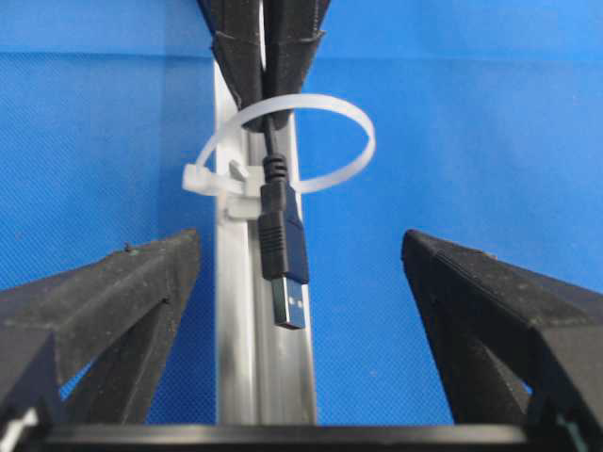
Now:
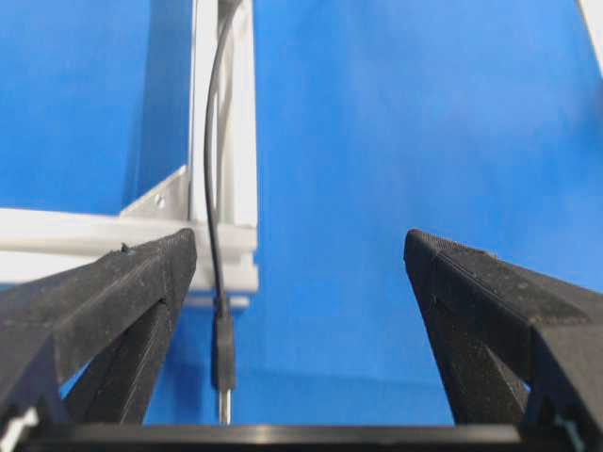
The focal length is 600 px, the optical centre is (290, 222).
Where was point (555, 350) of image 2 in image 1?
on the gripper
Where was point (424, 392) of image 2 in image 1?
out of view
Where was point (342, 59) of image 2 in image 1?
[461, 229]
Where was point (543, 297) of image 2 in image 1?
on the gripper
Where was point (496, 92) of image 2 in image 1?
out of view
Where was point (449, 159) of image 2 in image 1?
out of view
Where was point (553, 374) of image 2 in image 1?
on the gripper
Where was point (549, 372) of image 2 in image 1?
on the gripper
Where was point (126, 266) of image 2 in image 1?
on the gripper
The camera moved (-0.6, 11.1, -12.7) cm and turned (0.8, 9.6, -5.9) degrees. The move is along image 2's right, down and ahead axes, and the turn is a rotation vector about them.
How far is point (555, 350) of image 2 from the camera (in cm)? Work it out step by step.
In image 1: it moves with the camera, so can't triangulate
Depth by eye ~ 8.0 cm
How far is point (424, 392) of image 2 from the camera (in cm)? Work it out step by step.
In image 1: out of view, so can't triangulate
Depth by eye ~ 28.5 cm
